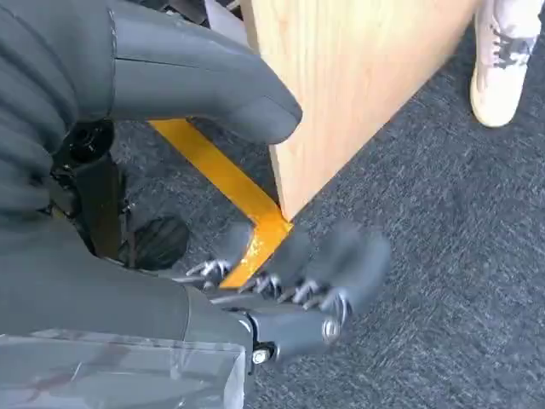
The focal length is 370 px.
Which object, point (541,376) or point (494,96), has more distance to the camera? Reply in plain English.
Point (494,96) is further.

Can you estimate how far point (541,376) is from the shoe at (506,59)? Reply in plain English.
approx 61.0cm

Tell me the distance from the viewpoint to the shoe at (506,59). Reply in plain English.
Around 70.5cm.

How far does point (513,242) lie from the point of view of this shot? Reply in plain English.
It's about 70.3cm away.

